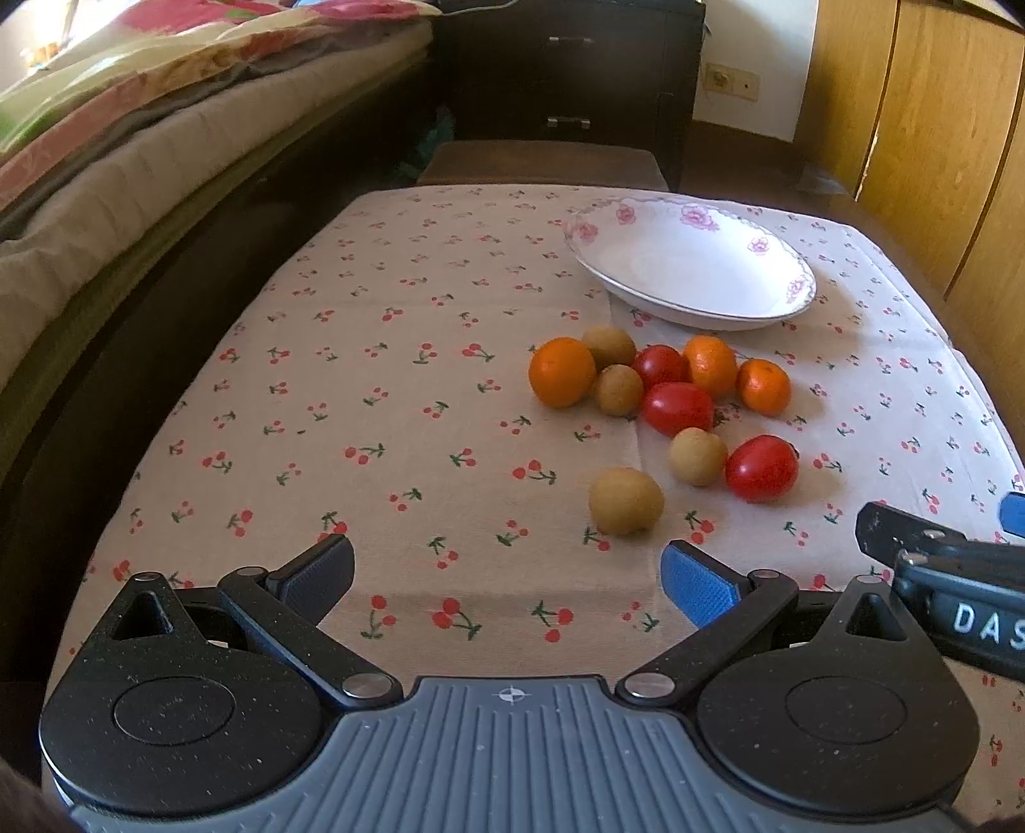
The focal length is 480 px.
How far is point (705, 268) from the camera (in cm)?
33.3
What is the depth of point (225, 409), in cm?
23.8
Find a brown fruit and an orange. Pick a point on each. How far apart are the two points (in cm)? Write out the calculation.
Brown fruit: at (617, 389), depth ≈ 22.8 cm
Orange: at (564, 371), depth ≈ 22.7 cm
Offset across the image ≈ 2.7 cm
Depth offset = 22.8 − 22.7 = 0.1 cm
Total distance = √(offset across the image² + depth offset²) = √(2.7² + 0.1²) = 2.7 cm
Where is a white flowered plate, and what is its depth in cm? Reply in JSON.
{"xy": [696, 264], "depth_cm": 33.5}
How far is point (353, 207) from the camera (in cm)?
43.8
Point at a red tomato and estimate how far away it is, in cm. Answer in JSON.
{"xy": [763, 466], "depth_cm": 19.1}
